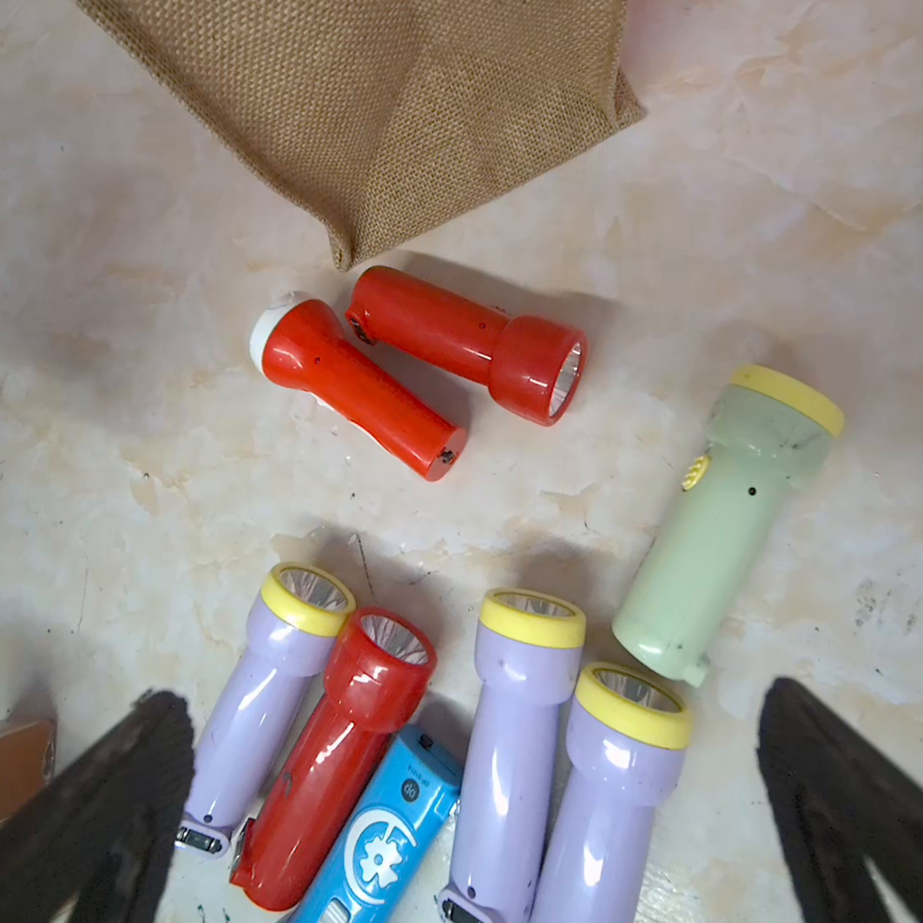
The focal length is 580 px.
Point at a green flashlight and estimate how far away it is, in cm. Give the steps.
Pixel: (770, 428)
Opposite edges: (642, 661), (798, 381)
Size in pixels = √((798 − 642)² + (661 − 381)²) = 321 px
Real size ≈ 12.1 cm
Distance = focal length × real size ÷ size in pixels = 580 × 12.1 ÷ 321 = 21.9 cm
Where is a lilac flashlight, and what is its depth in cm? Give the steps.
Pixel: (527, 649)
Opposite edges: (468, 755), (553, 770)
Size in pixels = √((553 − 468)² + (770 − 755)²) = 86 px
Real size ≈ 3.5 cm
Distance = focal length × real size ÷ size in pixels = 580 × 3.5 ÷ 86 = 23.6 cm
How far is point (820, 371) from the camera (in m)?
0.27
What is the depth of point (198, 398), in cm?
35.8
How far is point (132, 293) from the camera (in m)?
0.39
